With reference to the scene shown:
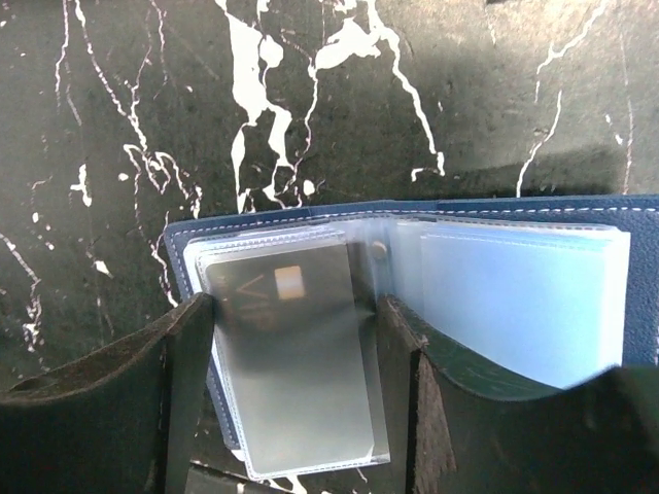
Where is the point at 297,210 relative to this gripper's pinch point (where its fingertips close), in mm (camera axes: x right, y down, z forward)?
(1, -31, 2)

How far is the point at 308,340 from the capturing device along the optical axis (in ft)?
0.491

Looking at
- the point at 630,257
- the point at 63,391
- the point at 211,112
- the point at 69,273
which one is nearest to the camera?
the point at 63,391

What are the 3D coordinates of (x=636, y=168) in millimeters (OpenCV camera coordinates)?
(85, -22, 125)

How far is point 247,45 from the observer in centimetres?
13.7

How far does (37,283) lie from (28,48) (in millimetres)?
99

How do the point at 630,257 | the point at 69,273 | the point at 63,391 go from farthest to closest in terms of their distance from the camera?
the point at 69,273 → the point at 630,257 → the point at 63,391

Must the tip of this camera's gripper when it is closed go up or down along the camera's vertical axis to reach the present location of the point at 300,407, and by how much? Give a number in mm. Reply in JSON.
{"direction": "down", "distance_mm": 38}

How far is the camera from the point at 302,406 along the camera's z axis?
0.516 feet

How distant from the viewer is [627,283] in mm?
109

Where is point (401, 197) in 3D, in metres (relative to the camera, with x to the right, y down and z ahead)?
(0.023, -0.016, 0.143)

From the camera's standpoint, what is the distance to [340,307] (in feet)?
0.481

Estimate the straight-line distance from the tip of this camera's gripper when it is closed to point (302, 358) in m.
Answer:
0.019

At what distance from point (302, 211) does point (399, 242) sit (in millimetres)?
34

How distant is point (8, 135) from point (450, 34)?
0.546ft

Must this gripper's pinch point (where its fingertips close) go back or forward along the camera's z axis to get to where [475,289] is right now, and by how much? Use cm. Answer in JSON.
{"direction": "back", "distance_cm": 2.4}

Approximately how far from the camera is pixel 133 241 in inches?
6.86

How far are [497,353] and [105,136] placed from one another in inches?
5.96

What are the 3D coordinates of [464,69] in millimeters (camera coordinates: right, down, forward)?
(38, -50, 126)

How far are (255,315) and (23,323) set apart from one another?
137mm

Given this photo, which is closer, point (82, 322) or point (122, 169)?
point (122, 169)

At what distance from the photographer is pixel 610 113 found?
122 millimetres

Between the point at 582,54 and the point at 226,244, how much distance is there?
4.52 inches

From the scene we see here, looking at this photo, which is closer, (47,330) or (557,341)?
(557,341)

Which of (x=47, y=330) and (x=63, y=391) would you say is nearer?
(x=63, y=391)

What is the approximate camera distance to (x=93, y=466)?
0.209 feet

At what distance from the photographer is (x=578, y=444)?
0.142ft
